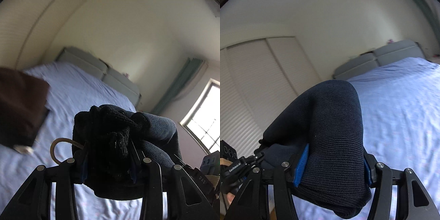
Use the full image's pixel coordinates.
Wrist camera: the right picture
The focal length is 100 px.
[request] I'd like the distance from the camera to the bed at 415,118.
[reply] Roughly 0.363 meters
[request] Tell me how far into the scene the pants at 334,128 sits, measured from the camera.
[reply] Roughly 0.099 meters
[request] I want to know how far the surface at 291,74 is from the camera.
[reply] Roughly 1.809 meters
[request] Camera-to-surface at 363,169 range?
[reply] Roughly 0.076 meters
